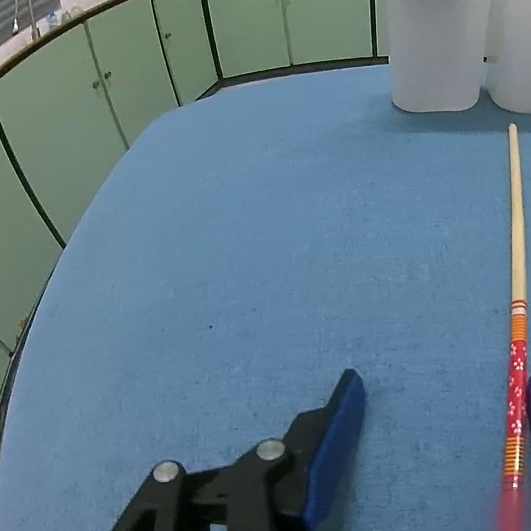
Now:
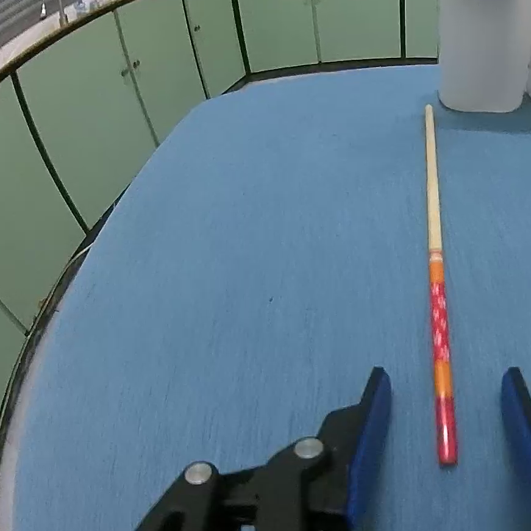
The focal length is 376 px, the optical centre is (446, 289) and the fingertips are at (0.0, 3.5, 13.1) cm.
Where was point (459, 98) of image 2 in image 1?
[411, 98]
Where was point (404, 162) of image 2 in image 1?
[350, 169]
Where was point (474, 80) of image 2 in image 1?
[426, 78]
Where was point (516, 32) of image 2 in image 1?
[467, 24]
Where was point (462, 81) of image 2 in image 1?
[413, 79]
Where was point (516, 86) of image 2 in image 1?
[471, 82]
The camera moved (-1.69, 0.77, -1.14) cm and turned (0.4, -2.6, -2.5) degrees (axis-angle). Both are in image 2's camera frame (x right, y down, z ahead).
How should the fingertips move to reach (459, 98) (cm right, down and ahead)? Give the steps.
Same point in image 1: (411, 98)
Lens distortion: too large to triangulate
Estimated depth ≈ 25.5 cm
Right of the camera ≈ 0.9 cm
Down from the camera ≈ -14.3 cm
From the fingertips = (right, down, depth) − fingertips = (0.9, -14.3, 25.5) − (0.0, 3.5, 13.1) = (0.9, -17.8, 12.4) cm
Is that point where the fingertips would close? no
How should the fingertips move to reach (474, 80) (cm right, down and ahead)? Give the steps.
Same point in image 1: (426, 78)
Lens distortion: too large to triangulate
Estimated depth ≈ 24.1 cm
Right of the camera ≈ 2.0 cm
Down from the camera ≈ -15.1 cm
From the fingertips = (right, down, depth) − fingertips = (2.0, -15.1, 24.1) − (0.0, 3.5, 13.1) = (2.0, -18.6, 11.0) cm
Is that point where the fingertips would close? no
